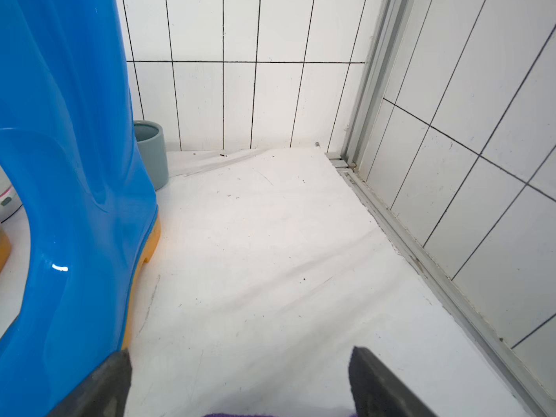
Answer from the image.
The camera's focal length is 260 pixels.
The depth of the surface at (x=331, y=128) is 20 in.
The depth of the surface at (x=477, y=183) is 12 in.
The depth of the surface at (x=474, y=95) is 12 in.
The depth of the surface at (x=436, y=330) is 10 in.
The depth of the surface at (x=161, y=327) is 8 in.
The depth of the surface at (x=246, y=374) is 8 in.
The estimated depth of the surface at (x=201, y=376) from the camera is 7 in.
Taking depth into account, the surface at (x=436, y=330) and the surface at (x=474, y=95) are 9 in apart.
